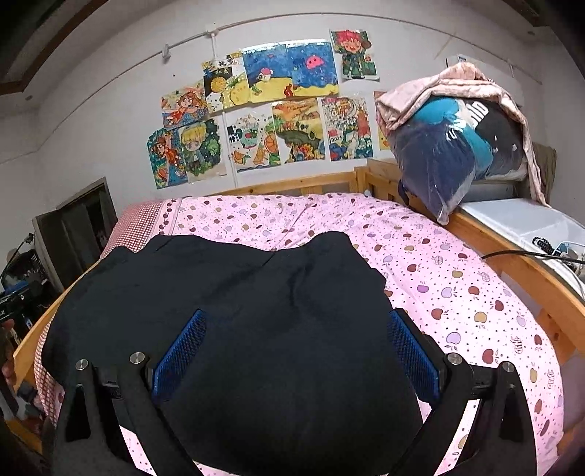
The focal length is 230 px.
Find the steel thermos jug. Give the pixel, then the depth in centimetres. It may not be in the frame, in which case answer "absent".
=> absent
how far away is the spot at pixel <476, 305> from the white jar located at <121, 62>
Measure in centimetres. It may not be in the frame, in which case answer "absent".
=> absent
